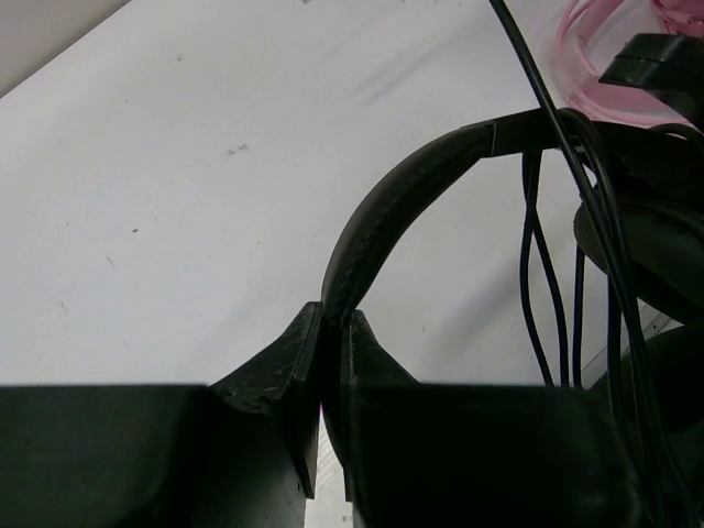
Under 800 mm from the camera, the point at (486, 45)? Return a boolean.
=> True
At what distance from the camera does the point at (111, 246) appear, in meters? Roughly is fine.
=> Around 0.45 m
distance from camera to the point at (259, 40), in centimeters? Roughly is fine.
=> Around 51 cm
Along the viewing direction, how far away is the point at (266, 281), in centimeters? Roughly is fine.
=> Around 41 cm
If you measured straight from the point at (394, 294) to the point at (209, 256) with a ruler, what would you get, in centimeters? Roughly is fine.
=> Around 19 cm
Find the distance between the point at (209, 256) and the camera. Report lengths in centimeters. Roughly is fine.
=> Around 43 cm
